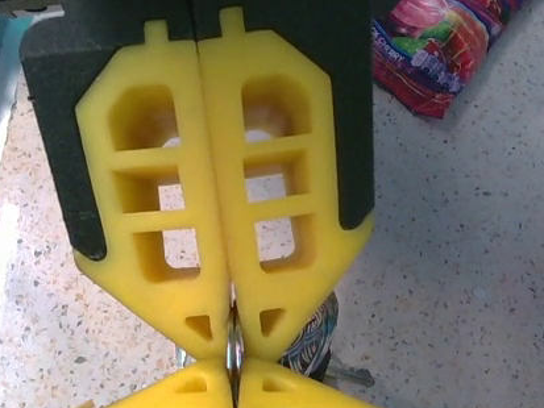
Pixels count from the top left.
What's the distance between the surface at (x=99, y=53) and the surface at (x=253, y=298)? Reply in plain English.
About 2 inches apart.
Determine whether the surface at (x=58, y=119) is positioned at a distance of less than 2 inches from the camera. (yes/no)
no
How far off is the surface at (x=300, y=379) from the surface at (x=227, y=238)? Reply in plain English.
About 1 inch apart.
